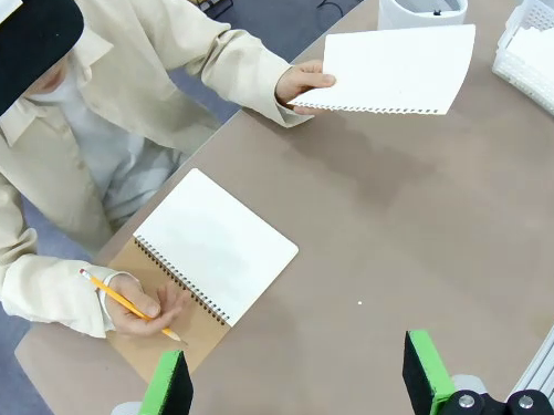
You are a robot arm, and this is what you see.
1. I need to know which of the surface at (401, 402) and the surface at (124, 239) is farther from the camera.
the surface at (124, 239)
2. How far from the surface at (40, 235) is the surface at (455, 195)?
160.5 centimetres
3. Length of the straight line joining the surface at (510, 334) and the surface at (401, 402)?
18.2 centimetres
